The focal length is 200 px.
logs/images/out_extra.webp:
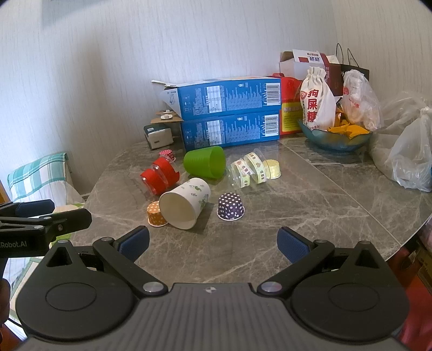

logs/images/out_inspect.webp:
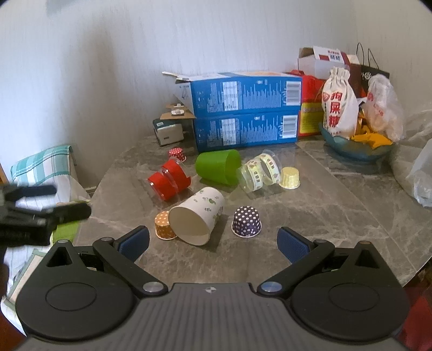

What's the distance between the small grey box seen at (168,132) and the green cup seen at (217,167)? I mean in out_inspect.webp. The distance is about 0.311 m.
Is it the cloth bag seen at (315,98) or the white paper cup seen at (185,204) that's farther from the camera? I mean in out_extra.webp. The cloth bag, by depth.
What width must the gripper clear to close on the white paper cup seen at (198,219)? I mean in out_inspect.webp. The white paper cup seen at (198,219): about 0.062 m.
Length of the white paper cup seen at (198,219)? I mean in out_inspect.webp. close to 0.091 m
